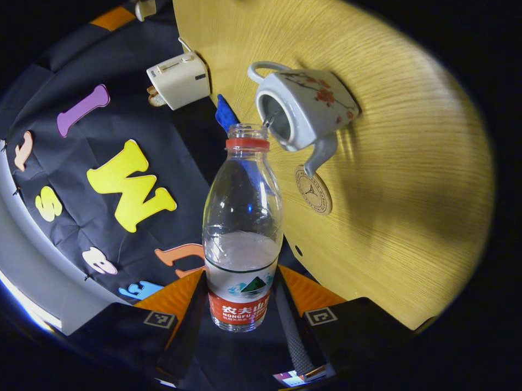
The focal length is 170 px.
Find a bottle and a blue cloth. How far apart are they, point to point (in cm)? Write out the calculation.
Bottle: at (241, 228), depth ≈ 10.2 cm
Blue cloth: at (227, 119), depth ≈ 49.9 cm
Offset in the image plane ≈ 30.7 cm
Depth offset = 49.9 − 10.2 = 39.7 cm
Total distance = √(offset in the image plane² + depth offset²) = √(30.7² + 39.7²) = 50.2 cm
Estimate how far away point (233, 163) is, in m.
0.109
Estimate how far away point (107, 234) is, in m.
0.667
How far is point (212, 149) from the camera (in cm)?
59.5
